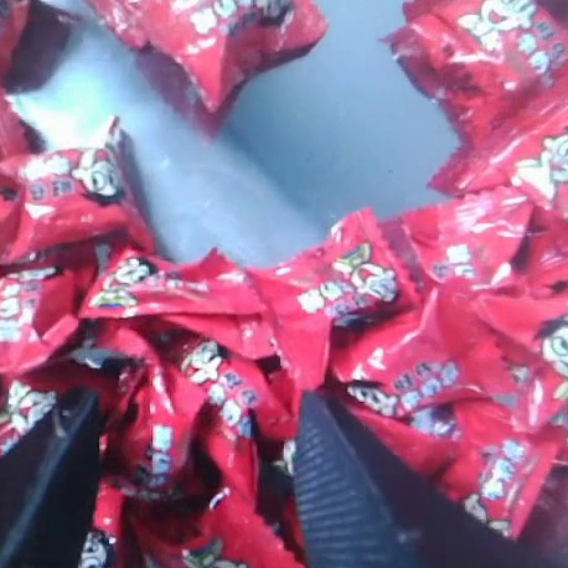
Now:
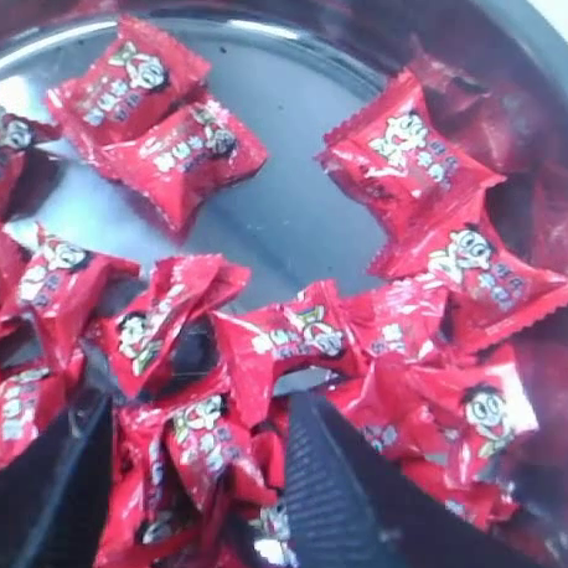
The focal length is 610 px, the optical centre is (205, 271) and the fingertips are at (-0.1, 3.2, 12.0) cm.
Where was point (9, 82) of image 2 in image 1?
out of view
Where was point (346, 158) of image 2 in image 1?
[428, 36]
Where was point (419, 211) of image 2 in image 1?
[510, 110]
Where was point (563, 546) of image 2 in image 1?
out of view
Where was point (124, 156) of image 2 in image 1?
[154, 11]
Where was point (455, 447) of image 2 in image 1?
[525, 386]
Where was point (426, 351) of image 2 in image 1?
[501, 276]
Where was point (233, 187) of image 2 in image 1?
[282, 67]
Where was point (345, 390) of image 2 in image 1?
[399, 321]
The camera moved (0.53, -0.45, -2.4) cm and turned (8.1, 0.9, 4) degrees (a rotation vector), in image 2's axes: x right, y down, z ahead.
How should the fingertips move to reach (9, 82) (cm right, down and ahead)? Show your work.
Same point in image 1: out of view, so can't triangulate
Depth by eye ≈ 17.3 cm
Right of the camera = (x - centre x) · depth / focal length = (9 - 205) · 17.3 / 610 = -5.6 cm
Down from the camera = (y - centre y) · depth / focal length = (82 - 271) · 17.3 / 610 = -5.4 cm
From the fingertips = (right, down, depth) - fingertips = (-5.6, -5.4, 17.3) - (-0.1, 3.2, 12.0) = (-5.5, -8.6, 5.3) cm
Between the fingers? no
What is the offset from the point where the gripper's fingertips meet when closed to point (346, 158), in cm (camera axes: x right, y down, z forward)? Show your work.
Same point in image 1: (428, 36)
Lens distortion: small
Corrected for the turn = (428, 36) rotated by (-8.1, -0.9, -4) degrees = (395, 118)
Parallax in x = 395 - 346 = 49 px
Pixels from centre = 395 - 205 = 190 px
Depth = (focal length · move right - pixels from centre · move ahead) / parallax = (610 · 0.53 - 190 · (-2.4)) / 49 = (323.3 - (-456)) / 49 = 779.3 / 49 = 15.9 cm
Right of the camera = (x - centre x) · depth / focal length = (346 - 205) · 15.9 / 610 = 3.7 cm
Down from the camera = (y - centre y) · depth / focal length = (158 - 271) · 15.9 / 610 = -2.9 cm
From the fingertips = (right, down, depth) - fingertips = (3.7, -2.9, 15.9) - (-0.1, 3.2, 12.0) = (3.8, -6.1, 3.9) cm
Between the fingers? no
